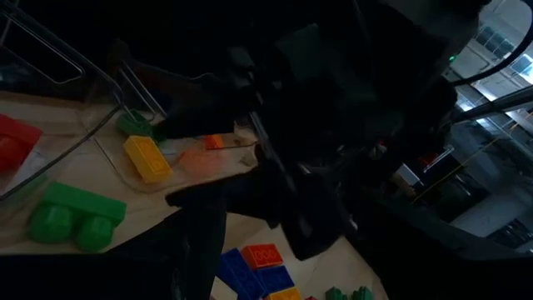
Compute the distance along the gripper's forward axis from the finger tips to the blue block near [276, 282]. Use cm. Answer in a sentence. -> The blue block near [276, 282] is 18.3 cm ahead.
Robot: what's my move to the orange block near [261, 255] in my own frame, on all axes? Use cm. Answer in a sentence. -> You'd move 2.0 cm to the left, 20.8 cm down and 20.9 cm forward.
Figure out if the end effector must move up or down in its own image frame to point at the blue block near [276, 282]. Tell me briefly. -> Down, in the camera frame.
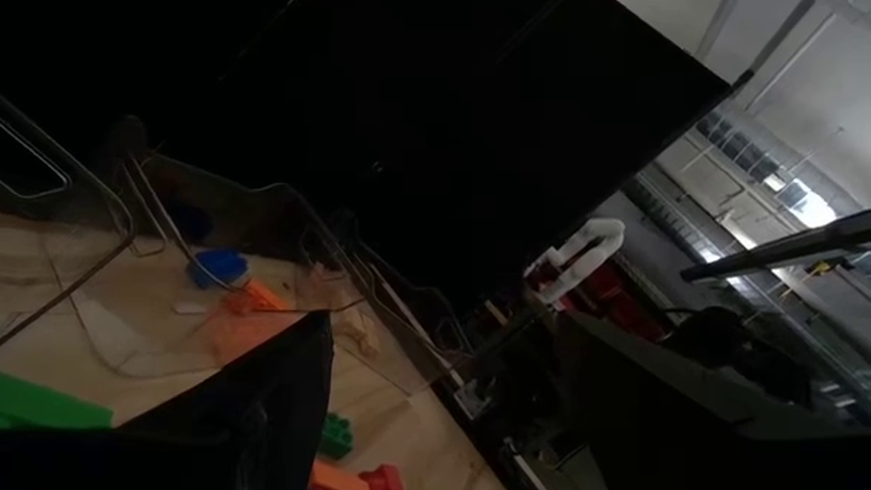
Compute the distance along the gripper's forward axis from the finger tips to the green block near [0, 402]. Use cm. Answer in a sentence. -> The green block near [0, 402] is 9.2 cm ahead.
Figure out if the end effector must move up or down in its own image frame to point at the green block near [0, 402]. Tell me briefly. -> Down, in the camera frame.
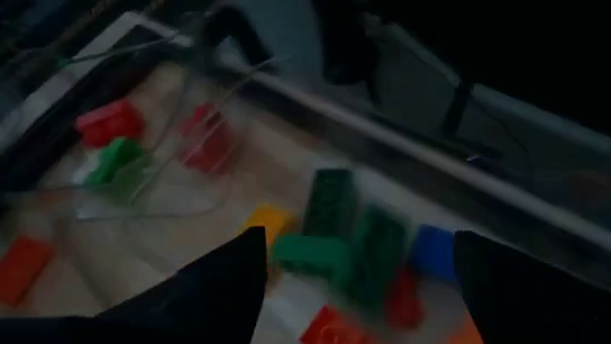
Compute the distance along the gripper's forward axis from the finger tips to the orange brick near [19, 266]. Use cm. Answer in a sentence. -> The orange brick near [19, 266] is 21.4 cm ahead.
Figure out if the end effector must move up or down in its own image frame to point at the orange brick near [19, 266]. Tell me briefly. -> Down, in the camera frame.
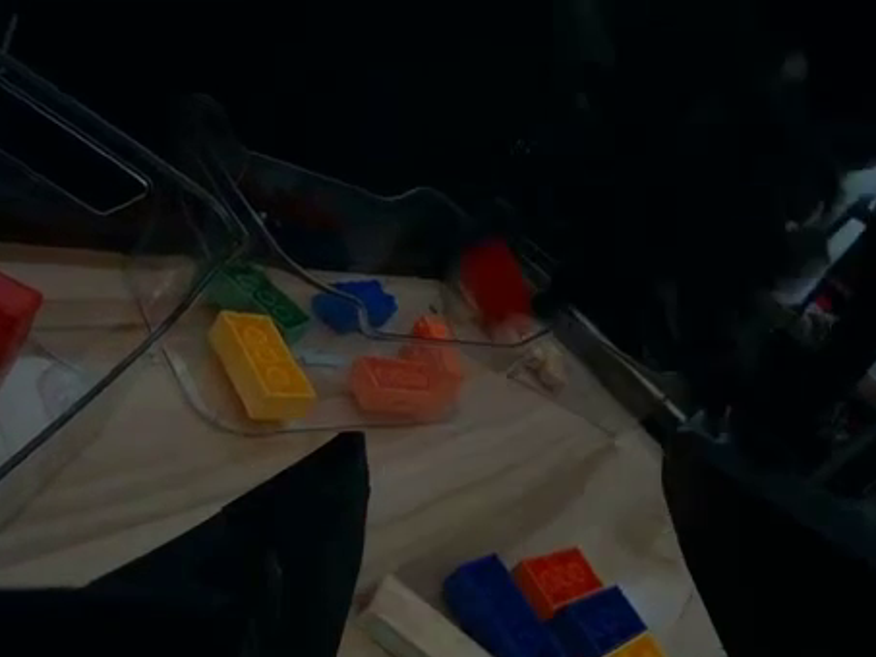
Compute the distance along the gripper's forward axis from the finger tips to the small orange brick near [557, 578]. Use cm. Answer in a sentence. -> The small orange brick near [557, 578] is 20.9 cm ahead.
Figure out if the end effector must move up or down in its own image frame to point at the blue block near [596, 625]. Tell me briefly. -> Down, in the camera frame.
